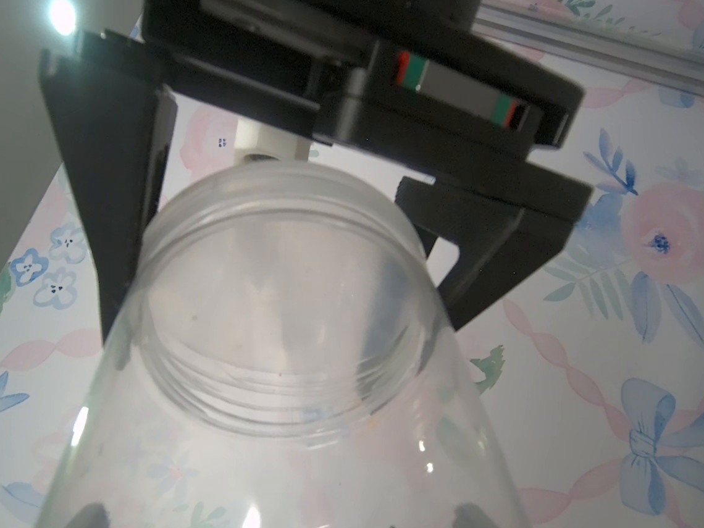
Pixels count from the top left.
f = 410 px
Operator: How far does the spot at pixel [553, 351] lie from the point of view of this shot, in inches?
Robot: The spot at pixel [553, 351] sits about 22.1 inches away.
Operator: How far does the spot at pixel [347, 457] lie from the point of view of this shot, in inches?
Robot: The spot at pixel [347, 457] sits about 2.5 inches away.
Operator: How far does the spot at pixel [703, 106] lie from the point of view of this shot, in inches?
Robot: The spot at pixel [703, 106] sits about 27.8 inches away.
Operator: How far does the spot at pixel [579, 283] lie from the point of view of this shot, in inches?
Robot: The spot at pixel [579, 283] sits about 23.4 inches away.
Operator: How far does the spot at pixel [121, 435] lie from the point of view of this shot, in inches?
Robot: The spot at pixel [121, 435] sits about 2.2 inches away.
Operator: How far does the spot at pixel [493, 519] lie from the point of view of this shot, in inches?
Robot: The spot at pixel [493, 519] sits about 2.5 inches away.
